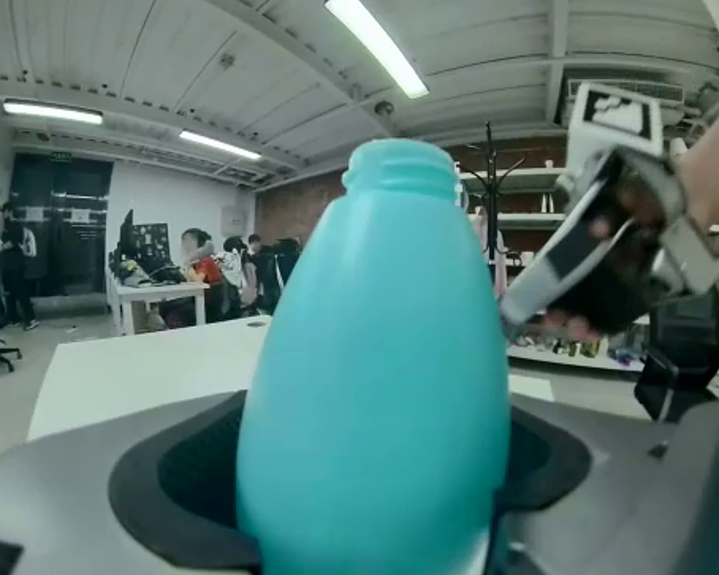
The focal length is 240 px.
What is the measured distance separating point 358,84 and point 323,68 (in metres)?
0.513

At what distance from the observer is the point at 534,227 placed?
7.170 feet

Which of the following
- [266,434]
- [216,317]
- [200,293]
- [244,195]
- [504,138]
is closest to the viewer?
[266,434]

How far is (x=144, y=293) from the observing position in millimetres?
1213

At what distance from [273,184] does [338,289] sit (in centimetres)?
532.6

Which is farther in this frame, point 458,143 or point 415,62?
point 458,143

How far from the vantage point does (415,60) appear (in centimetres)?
176.2

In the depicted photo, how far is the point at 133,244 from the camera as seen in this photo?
1.284m

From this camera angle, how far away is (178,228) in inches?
153.79

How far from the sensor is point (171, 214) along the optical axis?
12.344 feet

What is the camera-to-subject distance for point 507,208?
2444mm

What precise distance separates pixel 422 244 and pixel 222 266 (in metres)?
2.384

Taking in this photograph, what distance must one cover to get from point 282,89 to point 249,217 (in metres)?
3.369

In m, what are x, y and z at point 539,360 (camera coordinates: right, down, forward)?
(1.958, 0.813, 2.223)

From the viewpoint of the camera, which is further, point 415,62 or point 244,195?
point 244,195

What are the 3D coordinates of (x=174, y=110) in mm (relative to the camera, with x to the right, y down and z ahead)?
(-2451, -2334, 2221)

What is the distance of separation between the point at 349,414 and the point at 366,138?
158.50 inches

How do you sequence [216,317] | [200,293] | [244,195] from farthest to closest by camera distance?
[244,195], [216,317], [200,293]

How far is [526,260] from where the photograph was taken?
2038 millimetres

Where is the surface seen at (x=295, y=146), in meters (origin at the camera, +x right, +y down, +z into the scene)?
(-1.099, -2.417, 3.653)

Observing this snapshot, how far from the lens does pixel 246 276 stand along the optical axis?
2243mm

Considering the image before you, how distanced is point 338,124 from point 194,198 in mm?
3274
